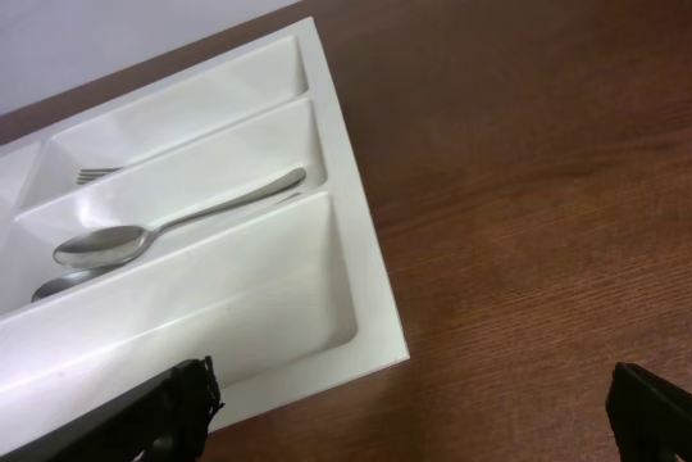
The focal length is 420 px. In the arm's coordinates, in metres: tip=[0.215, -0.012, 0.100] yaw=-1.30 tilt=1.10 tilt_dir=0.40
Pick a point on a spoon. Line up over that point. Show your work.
Spoon: pixel (109, 245)
Going straight down, the gripper lands at: (470, 460)
Gap right in the image ≈ -0.254 m
Gap up in the image ≈ 0.146 m
Image right, in the arm's axes = (cos(yaw), sin(yaw)) = (cos(-1.30), sin(-1.30)) = (0.267, -0.964)
Image up, in the arm's axes = (-sin(yaw), cos(yaw)) = (0.964, 0.267)
Move = gap right × image right + gap up × image up = -0.254 × (0.267, -0.964) + 0.146 × (0.964, 0.267) = (0.073, 0.284) m
Target = tip + move = (0.215, -0.012) + (0.073, 0.284) = (0.288, 0.272) m
Length of the move = √(0.073² + 0.284²) = 0.293 m
Lined up before moving (within 0.02 m)? 0.293 ≥ 0.02, so no
